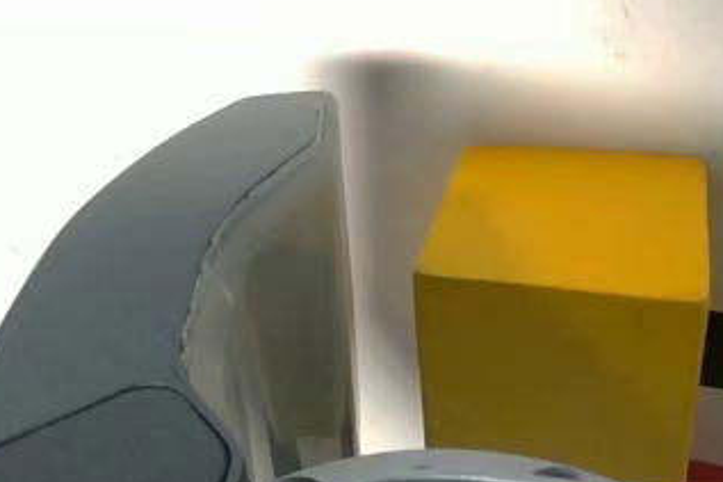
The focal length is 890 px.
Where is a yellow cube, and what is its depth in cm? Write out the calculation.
Location: (564, 261)
Endpoints: (415, 294), (703, 326)
Apparent span = √((703 − 415)² + (326 − 294)²) = 290 px
Real span ≈ 3.9 cm
Distance from the camera = focal length × real span / apparent span = 890 × 3.9 / 290 = 12.0 cm
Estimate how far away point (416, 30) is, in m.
0.153
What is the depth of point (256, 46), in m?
0.164
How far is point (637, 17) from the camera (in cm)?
13.9
